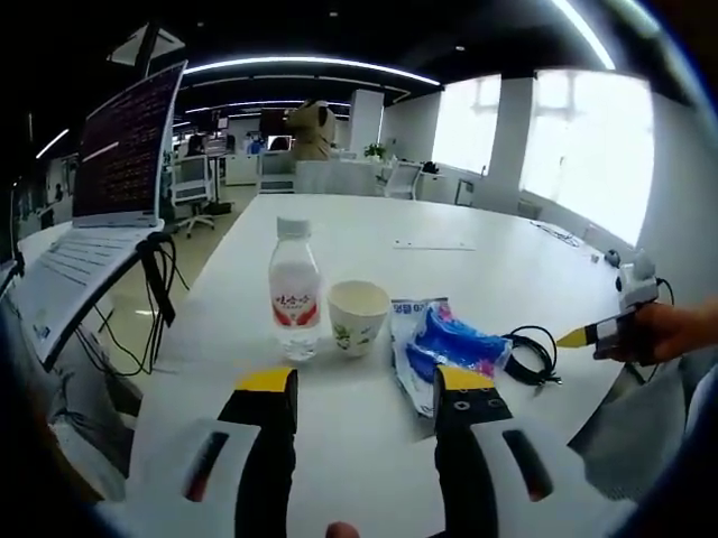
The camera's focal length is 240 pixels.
Q: For this image, determine the depth of the blue snack packet at x=444, y=350. [centimeters] No need to be exact.
A: 29 centimeters
Q: does the point at x=470, y=213 sit closer to the lens than the point at x=439, y=140 does
True or false?
A: True
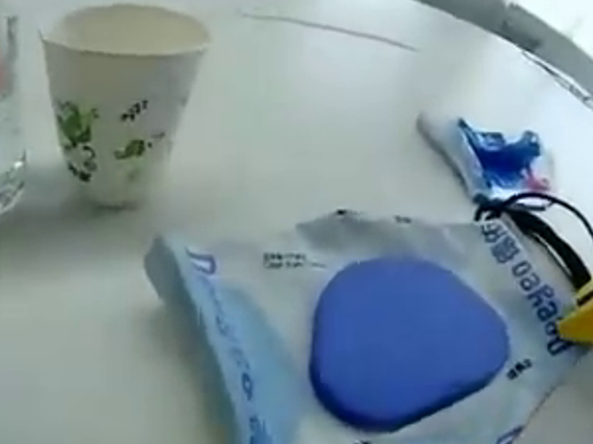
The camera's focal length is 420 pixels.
Q: For this image, determine the depth of the point at x=137, y=269. [centimeters] No need to be exact.
A: 16 centimeters
Q: does the point at x=42, y=170 sit closer to the lens than the open paper cup at x=119, y=91 does
True or false?
A: False
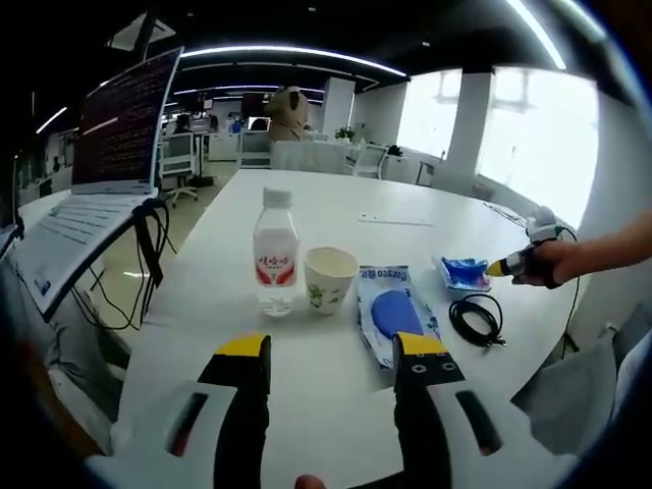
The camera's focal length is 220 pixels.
Q: For this image, determine the depth of the person at x=287, y=114. [centimeters] No need to be exact.
A: 198 centimeters
Q: does the paper cup at x=330, y=278 sit closer to the lens than the flat wipes pack at x=393, y=316 does
True or false?
A: True
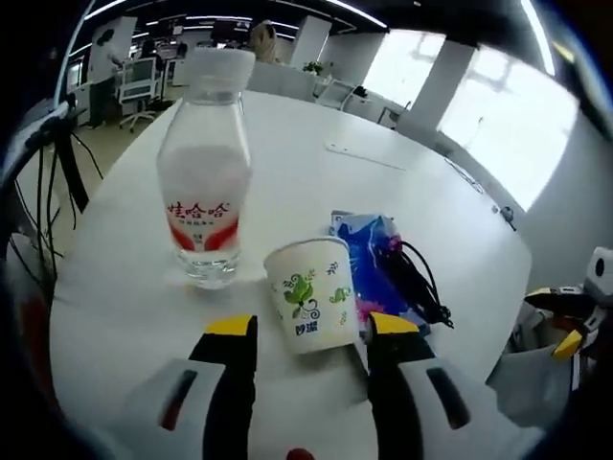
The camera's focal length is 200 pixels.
Q: For this image, determine the depth of the point at x=389, y=103. [centimeters] No need to be exact.
A: 297 centimeters
Q: does the blue packet at x=369, y=259 sit closer to the lens than the paper cup at x=310, y=294 does
True or false?
A: False
